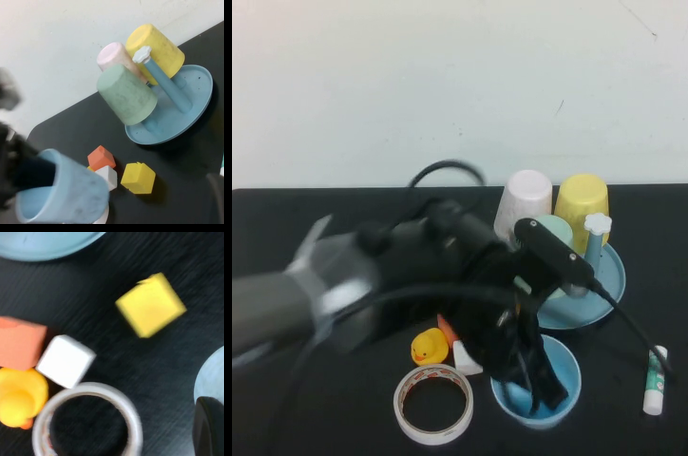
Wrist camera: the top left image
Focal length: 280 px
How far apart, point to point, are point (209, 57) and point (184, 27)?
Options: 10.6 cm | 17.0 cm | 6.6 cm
10.6 cm

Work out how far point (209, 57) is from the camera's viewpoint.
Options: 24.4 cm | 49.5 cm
49.5 cm

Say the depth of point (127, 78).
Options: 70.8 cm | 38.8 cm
38.8 cm

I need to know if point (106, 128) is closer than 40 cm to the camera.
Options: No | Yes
No

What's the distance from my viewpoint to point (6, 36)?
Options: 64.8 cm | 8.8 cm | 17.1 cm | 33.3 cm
64.8 cm

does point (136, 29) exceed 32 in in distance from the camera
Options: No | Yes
No

